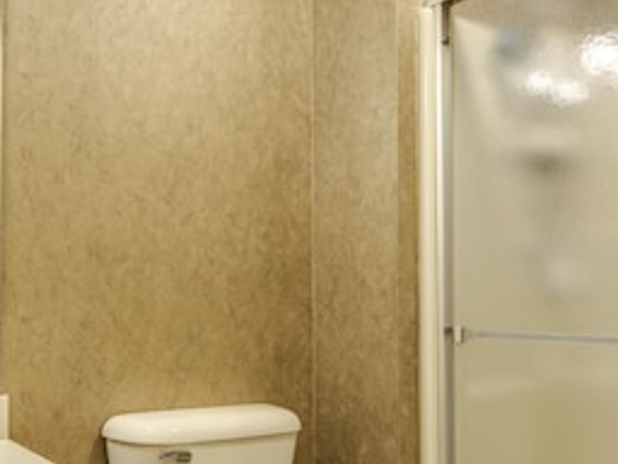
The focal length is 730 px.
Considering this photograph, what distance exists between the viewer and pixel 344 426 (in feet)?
6.29

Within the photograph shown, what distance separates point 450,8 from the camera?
188 centimetres

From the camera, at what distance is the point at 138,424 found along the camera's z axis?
1.56 meters

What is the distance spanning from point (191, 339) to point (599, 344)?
3.01 feet

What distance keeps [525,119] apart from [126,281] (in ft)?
3.24

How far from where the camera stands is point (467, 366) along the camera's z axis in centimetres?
179

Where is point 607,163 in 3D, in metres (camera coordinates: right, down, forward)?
(0.60, -0.14, 1.54)

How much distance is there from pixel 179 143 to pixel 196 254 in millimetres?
276

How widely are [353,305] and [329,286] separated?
102 mm

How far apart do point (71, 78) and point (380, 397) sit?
106cm

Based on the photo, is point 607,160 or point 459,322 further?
point 459,322

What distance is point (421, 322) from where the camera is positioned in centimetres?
184

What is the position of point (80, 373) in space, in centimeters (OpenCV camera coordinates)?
(-51, 32, 159)

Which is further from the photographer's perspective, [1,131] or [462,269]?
[462,269]

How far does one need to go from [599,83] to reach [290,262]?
34.1 inches

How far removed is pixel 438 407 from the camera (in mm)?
1812

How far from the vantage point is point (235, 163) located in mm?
1889

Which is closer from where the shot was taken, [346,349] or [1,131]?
[1,131]

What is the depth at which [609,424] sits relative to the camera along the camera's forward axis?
1512 millimetres

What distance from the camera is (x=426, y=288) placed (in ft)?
6.05

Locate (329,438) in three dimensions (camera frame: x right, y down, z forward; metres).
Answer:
(0.05, 0.56, 1.96)
